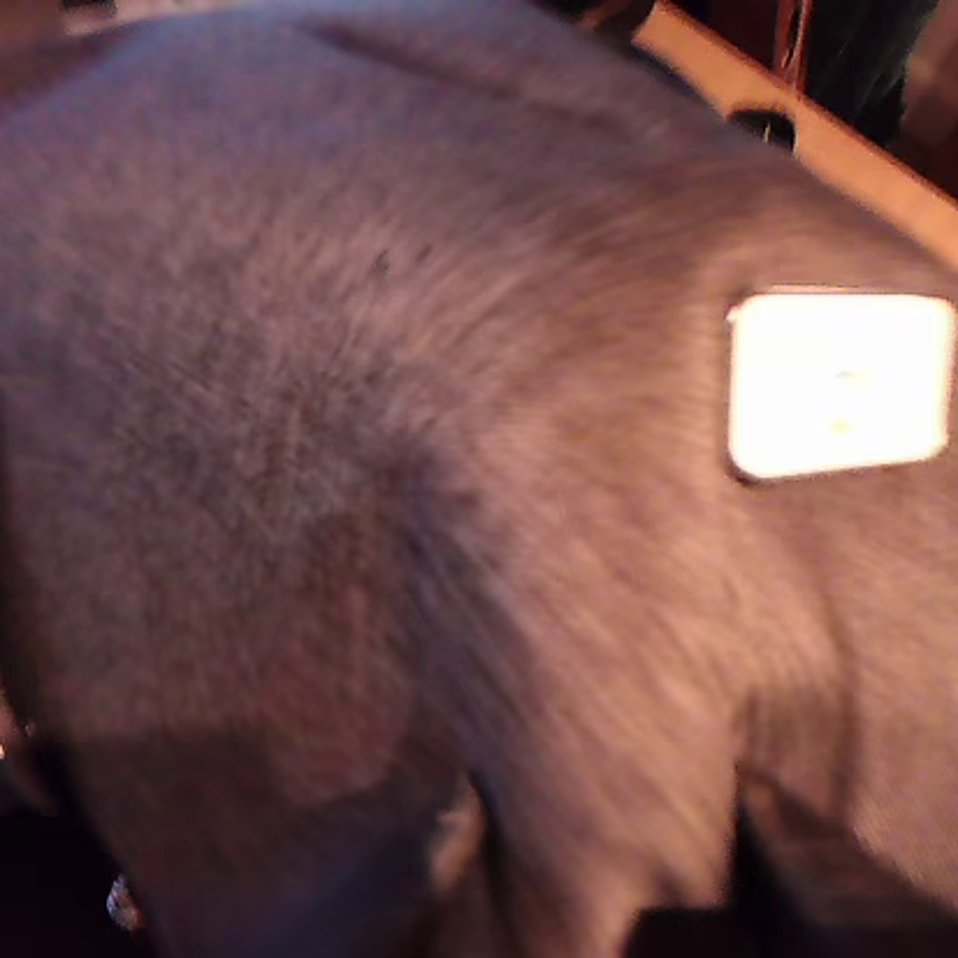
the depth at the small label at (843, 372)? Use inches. 5.2 in.
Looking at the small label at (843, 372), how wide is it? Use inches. 0.9 in.
